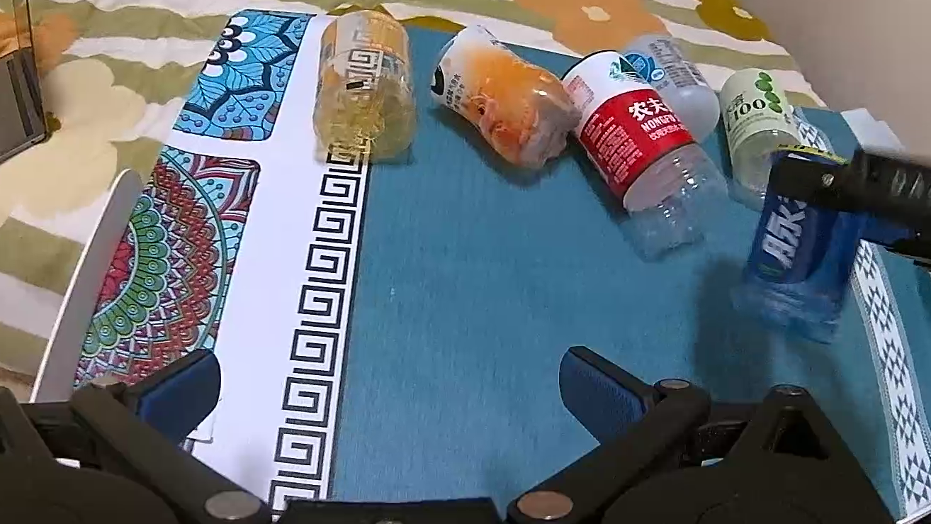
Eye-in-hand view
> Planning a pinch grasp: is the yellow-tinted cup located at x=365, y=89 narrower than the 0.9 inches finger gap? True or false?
false
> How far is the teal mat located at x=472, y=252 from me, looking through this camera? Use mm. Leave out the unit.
291
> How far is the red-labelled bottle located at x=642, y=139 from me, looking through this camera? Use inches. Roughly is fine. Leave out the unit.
11
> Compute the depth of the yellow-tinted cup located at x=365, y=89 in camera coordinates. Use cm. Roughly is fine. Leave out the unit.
28
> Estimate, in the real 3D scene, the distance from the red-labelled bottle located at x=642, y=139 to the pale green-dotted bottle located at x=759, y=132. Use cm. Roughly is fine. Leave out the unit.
12
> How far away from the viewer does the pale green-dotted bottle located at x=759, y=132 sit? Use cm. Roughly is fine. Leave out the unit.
31
